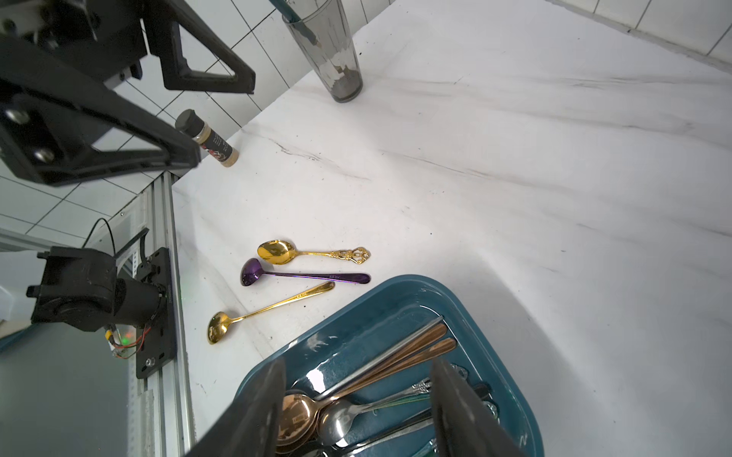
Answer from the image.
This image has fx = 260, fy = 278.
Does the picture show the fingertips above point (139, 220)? No.
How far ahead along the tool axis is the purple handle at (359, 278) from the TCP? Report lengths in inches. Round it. Approximately 8 inches.
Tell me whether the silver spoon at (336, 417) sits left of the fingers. yes
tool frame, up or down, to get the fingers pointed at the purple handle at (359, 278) Shift down.
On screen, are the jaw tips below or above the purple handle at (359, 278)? The jaw tips appear below the purple handle at (359, 278) in the image.
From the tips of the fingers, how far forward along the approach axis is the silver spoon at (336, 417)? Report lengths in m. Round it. That'd be 0.09 metres.
